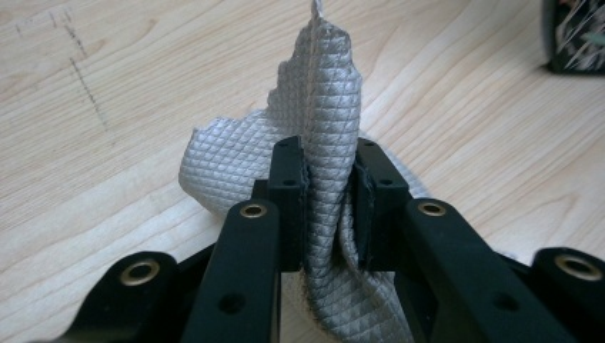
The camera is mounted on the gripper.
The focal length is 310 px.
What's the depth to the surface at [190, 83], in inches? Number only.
6.8
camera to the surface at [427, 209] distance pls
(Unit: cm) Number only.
7.5
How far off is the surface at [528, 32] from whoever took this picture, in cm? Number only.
19.5
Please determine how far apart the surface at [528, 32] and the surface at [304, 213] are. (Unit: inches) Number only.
8.1
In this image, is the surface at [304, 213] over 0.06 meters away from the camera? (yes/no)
yes
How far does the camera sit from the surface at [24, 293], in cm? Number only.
12.3
